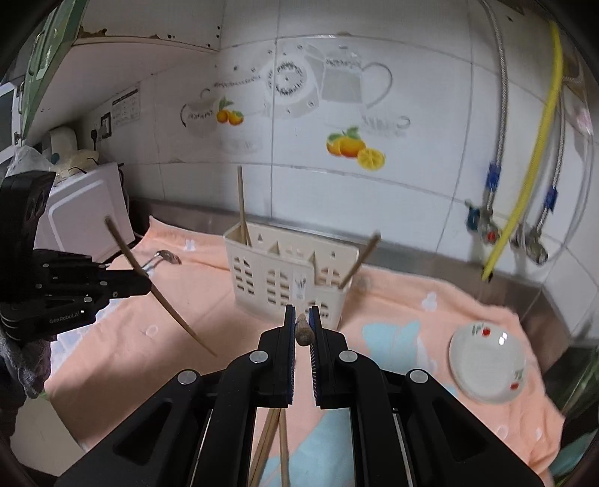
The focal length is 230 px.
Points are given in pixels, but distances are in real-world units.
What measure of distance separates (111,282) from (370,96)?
40.3 cm

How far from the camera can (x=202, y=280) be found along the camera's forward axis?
45.3cm

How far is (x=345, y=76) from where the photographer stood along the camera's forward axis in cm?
27.8

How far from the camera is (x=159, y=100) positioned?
1.267 feet

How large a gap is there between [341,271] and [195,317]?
0.267 m

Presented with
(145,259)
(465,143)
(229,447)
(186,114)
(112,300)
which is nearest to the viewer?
(229,447)

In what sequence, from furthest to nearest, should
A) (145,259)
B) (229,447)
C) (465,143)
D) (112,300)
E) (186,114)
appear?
(145,259), (186,114), (112,300), (465,143), (229,447)

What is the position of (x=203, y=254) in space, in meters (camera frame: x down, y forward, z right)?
(-0.001, 0.500, -0.219)

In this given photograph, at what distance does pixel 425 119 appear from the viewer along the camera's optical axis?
0.894ft

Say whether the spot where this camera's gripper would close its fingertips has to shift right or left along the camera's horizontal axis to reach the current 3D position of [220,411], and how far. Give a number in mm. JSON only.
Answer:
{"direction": "left", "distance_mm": 21}

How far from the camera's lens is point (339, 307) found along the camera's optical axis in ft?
1.050

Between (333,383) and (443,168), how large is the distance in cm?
37.4

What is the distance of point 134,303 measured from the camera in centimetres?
37.0

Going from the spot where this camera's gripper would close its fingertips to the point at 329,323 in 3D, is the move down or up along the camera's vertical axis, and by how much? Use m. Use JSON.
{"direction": "down", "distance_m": 0.070}

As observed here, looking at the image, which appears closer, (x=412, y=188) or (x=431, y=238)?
(x=412, y=188)

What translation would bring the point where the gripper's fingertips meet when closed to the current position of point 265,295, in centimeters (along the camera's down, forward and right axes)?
(2.6, 22.2, -5.2)

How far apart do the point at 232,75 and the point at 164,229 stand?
1.371ft

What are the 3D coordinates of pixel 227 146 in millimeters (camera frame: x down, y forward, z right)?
(-216, 409, -142)

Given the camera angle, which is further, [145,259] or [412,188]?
[145,259]

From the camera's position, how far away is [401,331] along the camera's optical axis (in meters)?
0.370

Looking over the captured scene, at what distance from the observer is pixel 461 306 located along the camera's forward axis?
0.358 meters

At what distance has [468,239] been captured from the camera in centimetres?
34.1

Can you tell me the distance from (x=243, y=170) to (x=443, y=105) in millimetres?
384

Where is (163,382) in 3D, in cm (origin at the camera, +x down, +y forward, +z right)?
(18.8, 25.9, -20.0)

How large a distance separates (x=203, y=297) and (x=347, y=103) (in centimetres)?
42.9

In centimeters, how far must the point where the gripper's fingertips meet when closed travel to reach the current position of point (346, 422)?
22.0

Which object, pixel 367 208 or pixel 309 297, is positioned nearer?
pixel 309 297
